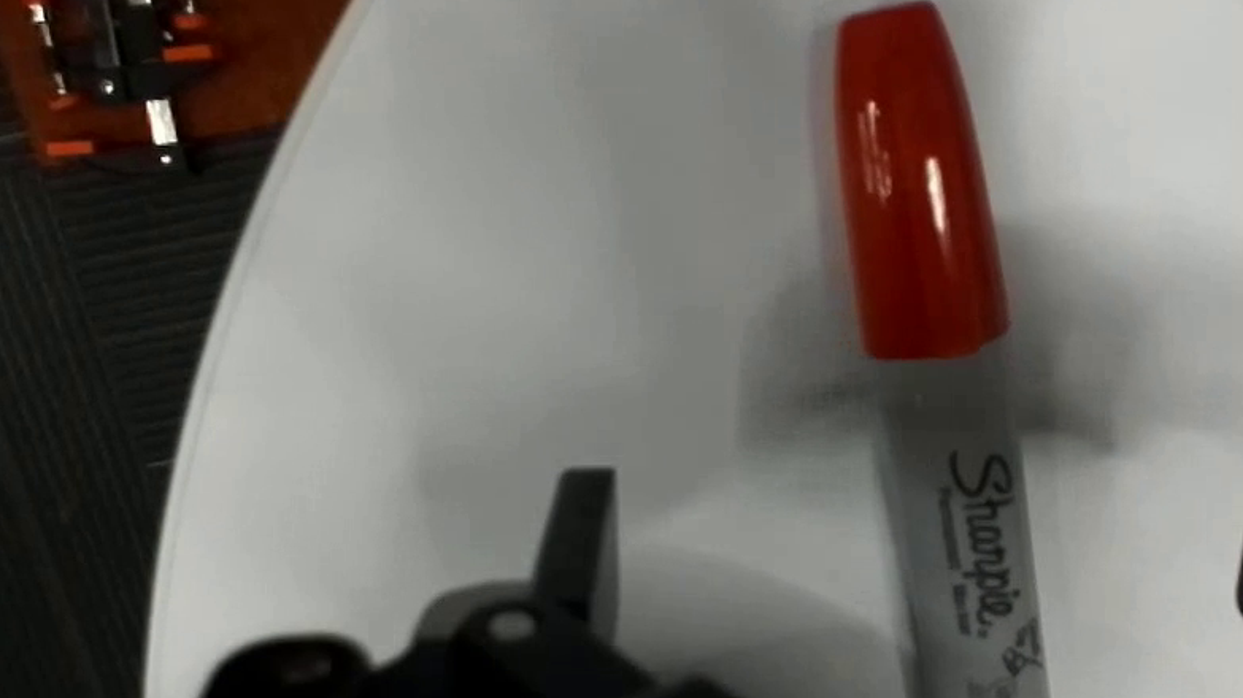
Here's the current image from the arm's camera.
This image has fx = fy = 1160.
Query: Measure the width of the red cap at [913, 191] from the image. (in centimeters) Tell me briefly.
Result: Maybe 2.0 cm.
Query: Let me know the length of the red cap at [913, 191]. (in centimeters) Tell me briefly.
Result: 5.1 cm, roughly.
Query: What distance separates the red cap at [913, 191] from the camera, in centimeters? Tell me briefly.
Result: Somewhere near 16.7 cm.
